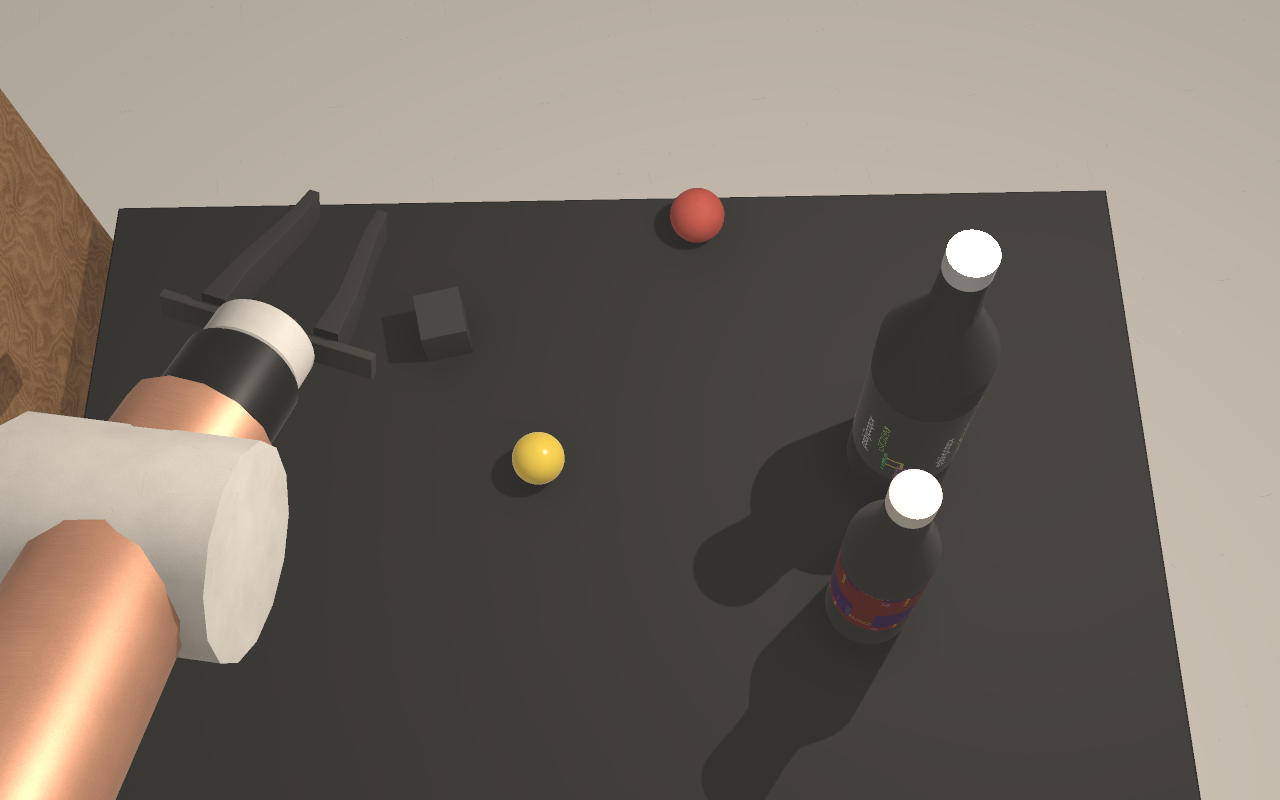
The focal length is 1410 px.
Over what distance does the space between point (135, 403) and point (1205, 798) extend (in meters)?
1.581

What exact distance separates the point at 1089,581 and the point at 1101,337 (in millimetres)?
196

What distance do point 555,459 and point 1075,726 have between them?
1.333ft

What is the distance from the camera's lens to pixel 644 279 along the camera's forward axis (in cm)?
111.6

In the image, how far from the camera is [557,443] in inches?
40.59

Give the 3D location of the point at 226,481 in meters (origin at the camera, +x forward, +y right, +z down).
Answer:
(0.640, -0.187, 0.037)

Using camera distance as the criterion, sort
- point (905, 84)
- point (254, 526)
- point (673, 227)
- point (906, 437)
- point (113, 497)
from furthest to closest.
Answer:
point (905, 84)
point (673, 227)
point (906, 437)
point (254, 526)
point (113, 497)

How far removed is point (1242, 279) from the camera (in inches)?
83.49

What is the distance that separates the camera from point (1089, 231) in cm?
112.1

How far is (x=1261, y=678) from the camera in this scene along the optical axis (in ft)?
6.181

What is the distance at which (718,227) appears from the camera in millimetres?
1104

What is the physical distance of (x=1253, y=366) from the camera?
206.4cm

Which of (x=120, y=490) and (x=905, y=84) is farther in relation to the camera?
(x=905, y=84)

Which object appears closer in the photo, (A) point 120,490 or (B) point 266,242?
(A) point 120,490

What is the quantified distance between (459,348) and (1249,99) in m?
1.666

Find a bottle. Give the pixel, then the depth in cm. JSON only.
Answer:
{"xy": [886, 560], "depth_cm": 84.9}

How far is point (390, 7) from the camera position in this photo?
237.0cm

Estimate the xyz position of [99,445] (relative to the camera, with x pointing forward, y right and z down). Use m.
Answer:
(0.655, -0.250, 0.021)
